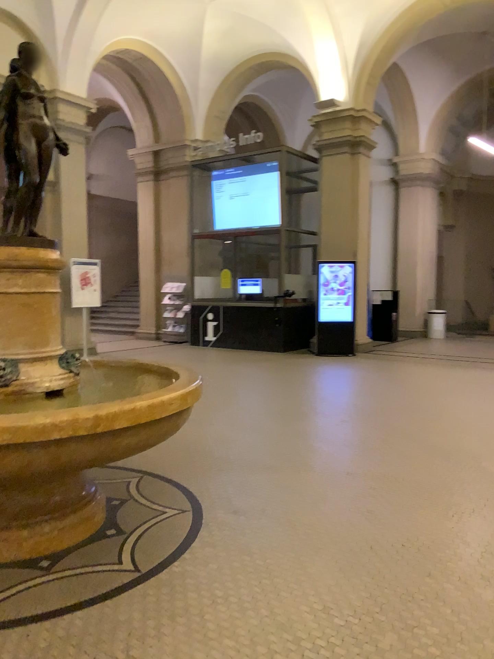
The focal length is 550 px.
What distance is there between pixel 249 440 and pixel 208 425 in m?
0.57

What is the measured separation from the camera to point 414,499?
10.7 ft

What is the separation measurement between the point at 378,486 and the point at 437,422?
1728mm

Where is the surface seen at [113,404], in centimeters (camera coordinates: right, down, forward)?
(-57, 35, 233)

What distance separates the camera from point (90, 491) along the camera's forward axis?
297 centimetres

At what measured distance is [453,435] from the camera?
4570 millimetres

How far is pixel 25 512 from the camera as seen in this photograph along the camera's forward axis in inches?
105

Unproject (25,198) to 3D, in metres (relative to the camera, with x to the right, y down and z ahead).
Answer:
(-1.17, -0.66, 2.89)

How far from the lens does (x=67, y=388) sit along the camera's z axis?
275 cm

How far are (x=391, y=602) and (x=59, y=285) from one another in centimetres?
218

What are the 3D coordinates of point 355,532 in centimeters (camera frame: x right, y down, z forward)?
(57, 110, 284)

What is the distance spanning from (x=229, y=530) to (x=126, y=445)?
32.8 inches

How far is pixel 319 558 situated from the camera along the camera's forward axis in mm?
2580

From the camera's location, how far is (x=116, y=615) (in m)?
2.14

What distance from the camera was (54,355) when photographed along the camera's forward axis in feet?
9.53

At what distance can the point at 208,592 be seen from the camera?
230 centimetres

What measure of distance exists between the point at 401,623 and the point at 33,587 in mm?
1532

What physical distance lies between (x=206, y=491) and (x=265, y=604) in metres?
1.26
